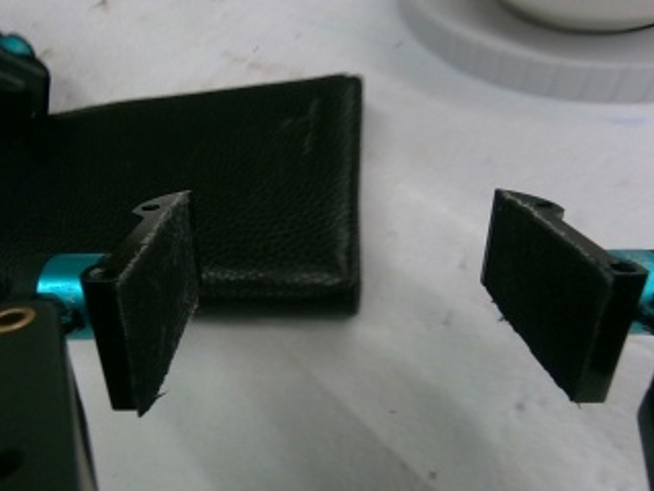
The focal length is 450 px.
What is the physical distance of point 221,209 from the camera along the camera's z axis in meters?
0.142

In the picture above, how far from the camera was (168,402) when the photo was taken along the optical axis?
0.124 metres

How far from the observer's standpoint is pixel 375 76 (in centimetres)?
18.9

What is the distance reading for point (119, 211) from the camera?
14.9cm

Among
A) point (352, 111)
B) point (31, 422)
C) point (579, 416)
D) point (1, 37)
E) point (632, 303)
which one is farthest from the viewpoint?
point (1, 37)

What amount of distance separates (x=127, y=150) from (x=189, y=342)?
0.083 metres

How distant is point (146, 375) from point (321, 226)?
73mm

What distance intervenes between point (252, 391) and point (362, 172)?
3.30 inches

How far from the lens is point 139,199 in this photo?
151mm

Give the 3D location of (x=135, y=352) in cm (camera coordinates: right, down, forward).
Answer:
(-3.2, 1.8, 7.2)

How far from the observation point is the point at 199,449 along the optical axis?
11.6 cm

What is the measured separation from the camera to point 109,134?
0.174 metres

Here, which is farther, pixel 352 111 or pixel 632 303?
pixel 352 111

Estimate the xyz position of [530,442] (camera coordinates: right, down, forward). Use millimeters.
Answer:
(48, 47, 108)

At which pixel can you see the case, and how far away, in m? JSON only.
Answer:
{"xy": [180, 174], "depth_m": 0.155}

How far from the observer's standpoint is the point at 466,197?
149 mm

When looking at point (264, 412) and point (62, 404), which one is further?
point (264, 412)

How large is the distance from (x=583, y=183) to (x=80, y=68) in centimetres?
23.7
